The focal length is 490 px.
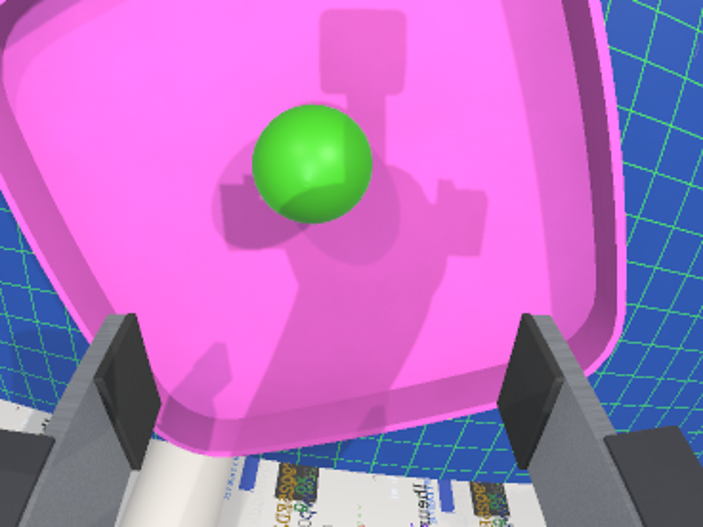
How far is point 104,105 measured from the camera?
0.182m

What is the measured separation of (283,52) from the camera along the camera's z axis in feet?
0.569

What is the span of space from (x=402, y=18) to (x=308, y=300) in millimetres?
129

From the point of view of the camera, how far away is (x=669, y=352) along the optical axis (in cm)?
24.2

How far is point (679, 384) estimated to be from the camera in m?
0.254

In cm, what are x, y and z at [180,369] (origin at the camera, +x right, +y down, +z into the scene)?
(-9.2, 5.6, 24.9)

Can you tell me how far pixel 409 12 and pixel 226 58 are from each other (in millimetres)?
71

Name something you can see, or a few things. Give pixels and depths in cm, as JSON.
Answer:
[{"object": "tray", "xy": [373, 29], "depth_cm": 16.9}, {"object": "ball", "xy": [312, 165], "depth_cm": 15.2}]

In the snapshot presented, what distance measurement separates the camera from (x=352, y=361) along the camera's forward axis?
9.56 inches

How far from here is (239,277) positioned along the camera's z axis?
0.221 metres

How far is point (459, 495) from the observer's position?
1.739ft

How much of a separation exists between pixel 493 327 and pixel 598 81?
0.412 ft

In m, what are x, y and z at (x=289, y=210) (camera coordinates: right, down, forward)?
(-0.021, -0.018, 0.163)

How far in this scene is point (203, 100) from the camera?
182 mm
